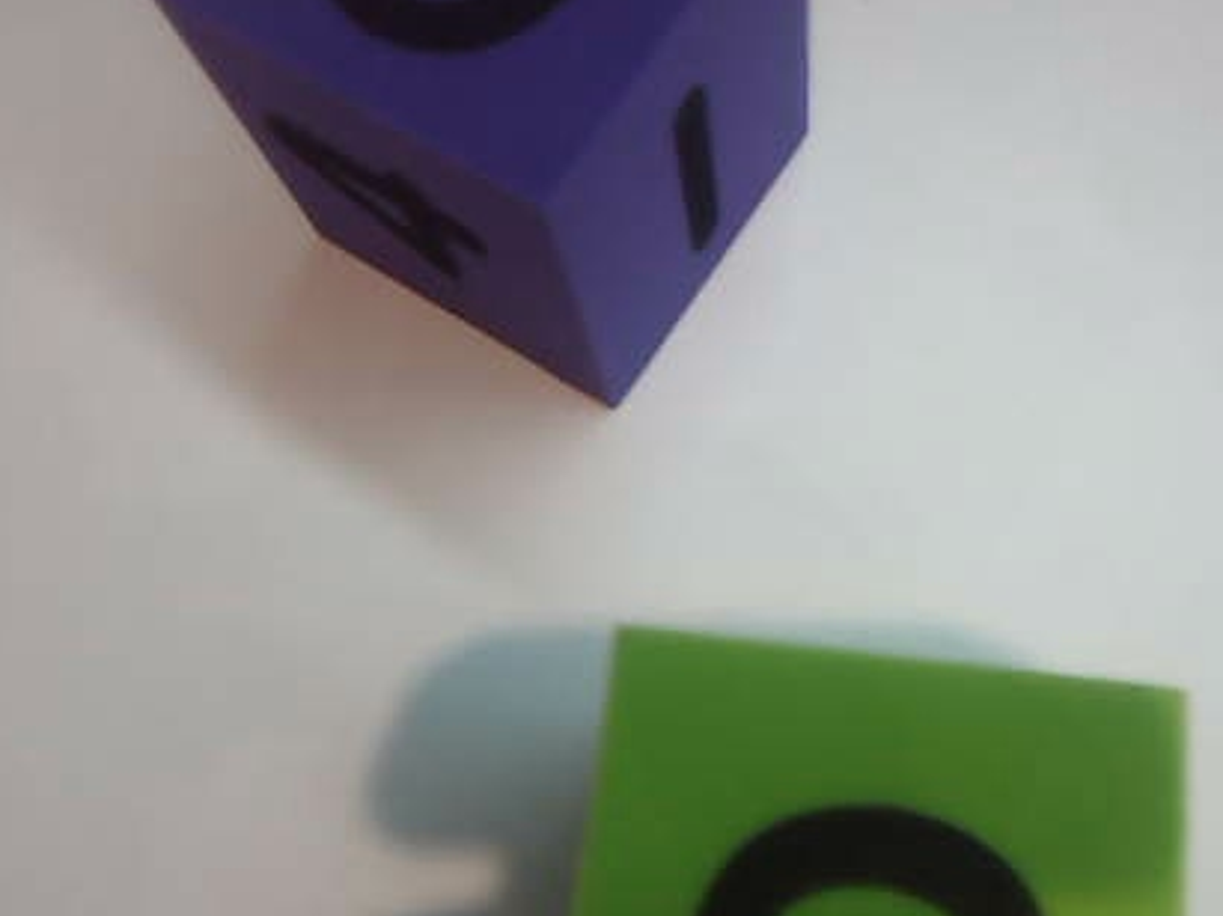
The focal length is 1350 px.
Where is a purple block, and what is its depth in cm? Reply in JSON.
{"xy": [519, 84], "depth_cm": 13.7}
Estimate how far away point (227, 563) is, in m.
0.178
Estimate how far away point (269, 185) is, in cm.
19.3
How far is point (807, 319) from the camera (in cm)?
18.4
